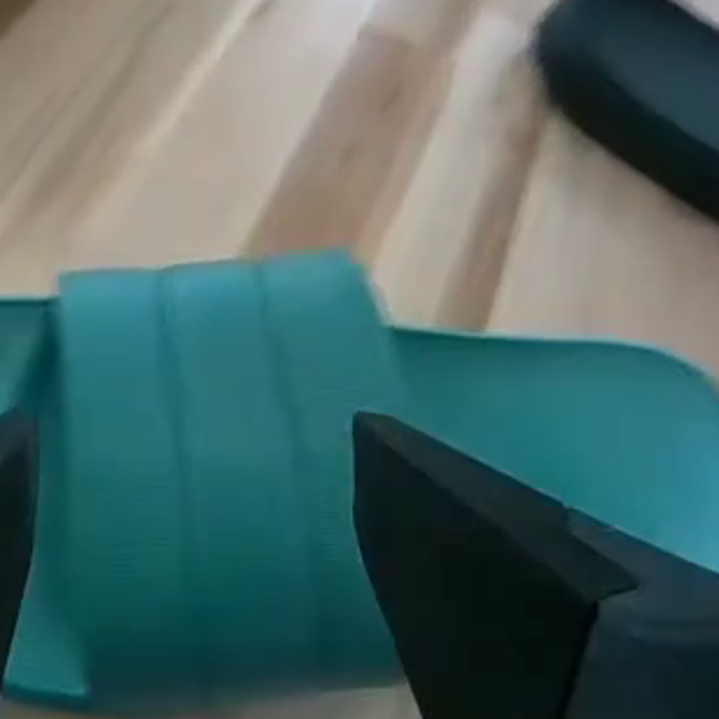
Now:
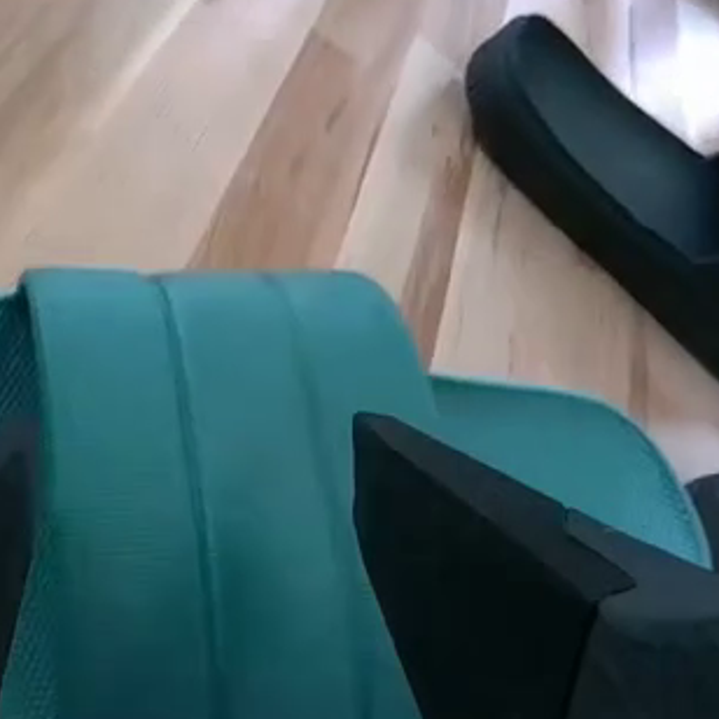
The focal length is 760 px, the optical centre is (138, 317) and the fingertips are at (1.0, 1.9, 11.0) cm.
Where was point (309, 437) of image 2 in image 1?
[283, 403]
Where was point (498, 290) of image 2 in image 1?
[571, 246]
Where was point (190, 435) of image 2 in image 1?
[182, 411]
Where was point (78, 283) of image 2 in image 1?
[104, 279]
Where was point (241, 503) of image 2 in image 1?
[226, 469]
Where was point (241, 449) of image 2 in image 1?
[226, 419]
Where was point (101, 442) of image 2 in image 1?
[110, 429]
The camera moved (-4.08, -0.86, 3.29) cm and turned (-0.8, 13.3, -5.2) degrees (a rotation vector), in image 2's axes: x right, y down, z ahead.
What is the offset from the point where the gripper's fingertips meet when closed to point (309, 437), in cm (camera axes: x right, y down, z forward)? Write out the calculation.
Match in image 1: (283, 403)
Lens distortion: small
Without the rotation = (283, 403) rotated by (0.8, -13.3, 5.2) degrees = (97, 396)
Disparity in x = 97 - 309 = -212 px
Pixels from centre = 97 - 138 = -41 px
Depth = (focal length · move right - pixels from centre · move ahead) / disparity = (760 · (-4.08) - (-41) · 3.29) / (-212) = (-3100.8 - (-134.89)) / (-212) = -2965.91 / (-212) = 14.0 cm
Right of the camera = (x - centre x) · depth / focal length = (309 - 138) · 14.0 / 760 = 3.1 cm
Down from the camera = (y - centre y) · depth / focal length = (437 - 317) · 14.0 / 760 = 2.2 cm
Offset = (right, down, depth) - fingertips = (3.1, 2.2, 14.0) - (1.0, 1.9, 11.0) = (2.1, 0.3, 3.0) cm
Is that point where the fingertips would close? no
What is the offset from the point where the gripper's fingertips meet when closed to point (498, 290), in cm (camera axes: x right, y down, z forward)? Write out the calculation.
Match in image 1: (571, 246)
Lens distortion: small
Without the rotation = (571, 246) rotated by (0.8, -13.3, 5.2) degrees = (366, 271)
Disparity in x = 366 - 498 = -132 px
Pixels from centre = 366 - 138 = 228 px
Depth = (focal length · move right - pixels from centre · move ahead) / disparity = (760 · (-4.08) - 228 · 3.29) / (-132) = (-3100.8 - 750.12) / (-132) = -3850.92 / (-132) = 29.2 cm
Right of the camera ≈ 14.0 cm
Down from the camera ≈ -1.0 cm
Offset = (right, down, depth) - fingertips = (14.0, -1.0, 29.2) - (1.0, 1.9, 11.0) = (13.0, -2.9, 18.2) cm
Is that point where the fingertips would close? no
